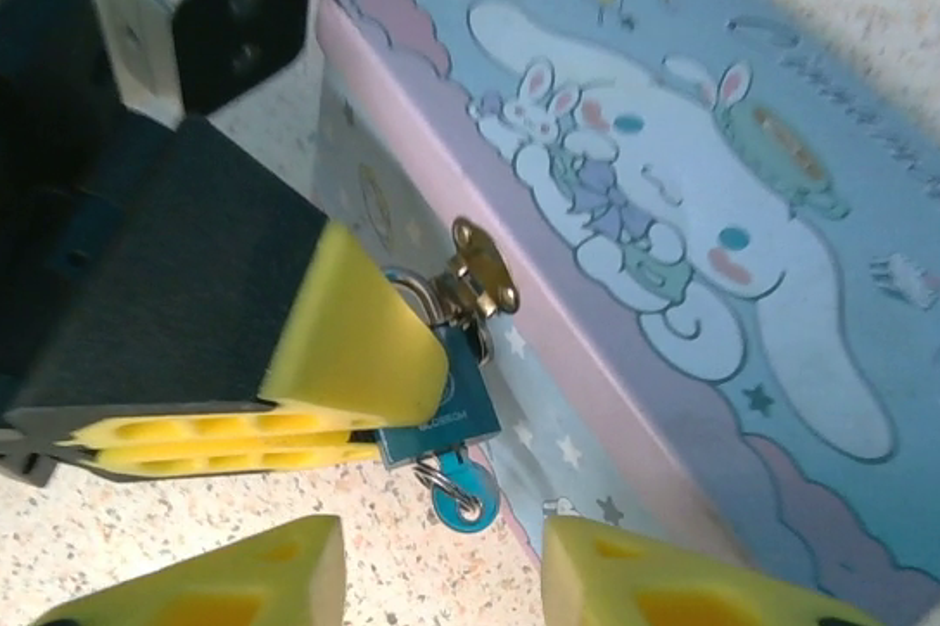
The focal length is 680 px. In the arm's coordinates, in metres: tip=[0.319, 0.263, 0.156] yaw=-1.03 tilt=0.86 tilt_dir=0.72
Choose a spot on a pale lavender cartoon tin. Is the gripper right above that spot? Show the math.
Pale lavender cartoon tin: at (690, 220)
Going straight down, the gripper lands at: (528, 559)
Gap right in the image: about 0.047 m
Gap up in the image: about 0.066 m
Image right, in the arm's axes = (cos(yaw), sin(yaw)) = (cos(-1.03), sin(-1.03)) = (0.515, -0.857)
Image up, in the arm's axes = (-sin(yaw), cos(yaw)) = (0.857, 0.515)
Move = gap right * image right + gap up * image up = 0.047 * (0.515, -0.857) + 0.066 * (0.857, 0.515) = (0.081, -0.006) m
Goal = tip + move = (0.319, 0.263) + (0.081, -0.006) = (0.400, 0.257) m
Distance to move = sqrt(0.081^2 + (-0.006)^2) = 0.081 m
Lined up (within 0.02 m)? 0.081 >= 0.02, so no
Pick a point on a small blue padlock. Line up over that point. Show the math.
Small blue padlock: at (467, 405)
Going straight down, the gripper lands at: (528, 559)
Gap right in the image: about -0.003 m
Gap up in the image: about 0.028 m
Image right, in the arm's axes = (cos(yaw), sin(yaw)) = (cos(-1.03), sin(-1.03)) = (0.515, -0.857)
Image up, in the arm's axes = (-sin(yaw), cos(yaw)) = (0.857, 0.515)
Move = gap right * image right + gap up * image up = -0.003 * (0.515, -0.857) + 0.028 * (0.857, 0.515) = (0.022, 0.017) m
Goal = tip + move = (0.319, 0.263) + (0.022, 0.017) = (0.341, 0.280) m
Distance to move = sqrt(0.022^2 + 0.017^2) = 0.028 m
Already lined up (within 0.02 m)? 0.028 >= 0.02, so no
